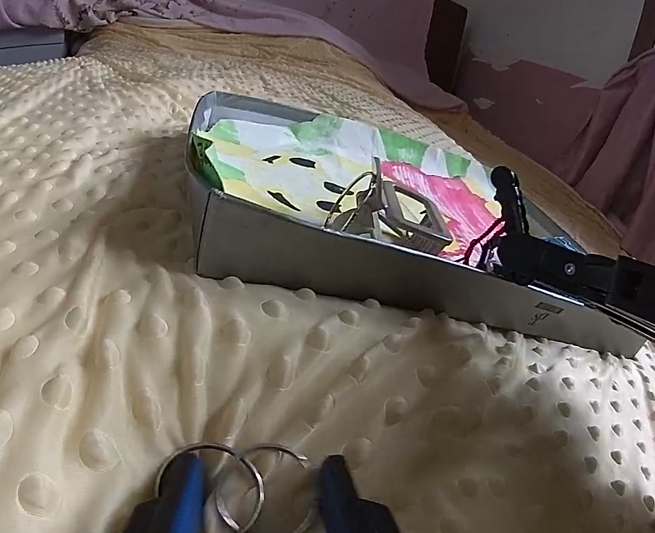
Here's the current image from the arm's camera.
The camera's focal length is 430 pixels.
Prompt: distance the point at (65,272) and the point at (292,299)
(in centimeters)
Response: 8.9

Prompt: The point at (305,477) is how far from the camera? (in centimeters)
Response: 10.7

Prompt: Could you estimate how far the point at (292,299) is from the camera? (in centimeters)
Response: 16.7

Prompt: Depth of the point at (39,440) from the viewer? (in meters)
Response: 0.081

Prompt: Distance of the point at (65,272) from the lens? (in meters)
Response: 0.140

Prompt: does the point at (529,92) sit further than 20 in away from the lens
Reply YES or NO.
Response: YES

